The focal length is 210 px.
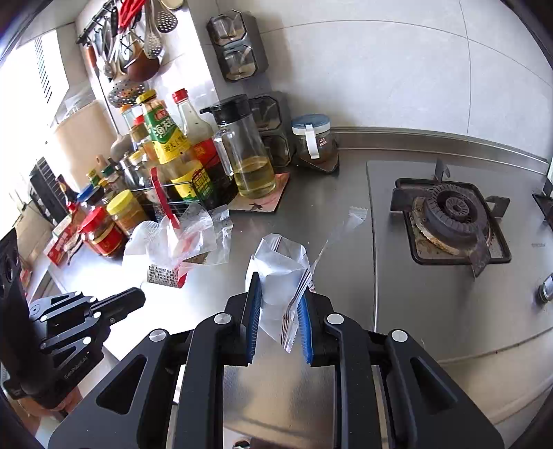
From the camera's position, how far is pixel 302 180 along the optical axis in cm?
43.3

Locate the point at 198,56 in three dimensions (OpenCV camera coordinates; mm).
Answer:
(-156, -346, 306)

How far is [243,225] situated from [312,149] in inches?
7.94

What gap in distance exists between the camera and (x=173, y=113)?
1.200ft

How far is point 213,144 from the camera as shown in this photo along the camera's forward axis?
15.43 inches

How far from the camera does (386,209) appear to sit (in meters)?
0.304

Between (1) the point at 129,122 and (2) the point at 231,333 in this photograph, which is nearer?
(2) the point at 231,333

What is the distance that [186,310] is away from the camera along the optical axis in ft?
0.880

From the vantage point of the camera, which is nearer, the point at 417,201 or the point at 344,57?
the point at 417,201

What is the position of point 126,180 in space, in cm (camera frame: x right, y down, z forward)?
(-35.3, -10.9, 40.4)

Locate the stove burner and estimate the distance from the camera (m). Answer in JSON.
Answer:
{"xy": [453, 210], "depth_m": 0.242}

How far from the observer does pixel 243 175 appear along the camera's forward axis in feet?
1.257

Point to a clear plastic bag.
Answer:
(276, 273)

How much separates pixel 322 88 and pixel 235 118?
25.8cm

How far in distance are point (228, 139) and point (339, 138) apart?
0.296m

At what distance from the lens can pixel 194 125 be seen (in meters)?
0.368

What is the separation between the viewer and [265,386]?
0.178 meters

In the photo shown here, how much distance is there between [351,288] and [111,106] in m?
0.687

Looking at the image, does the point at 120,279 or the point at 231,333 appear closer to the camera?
the point at 231,333
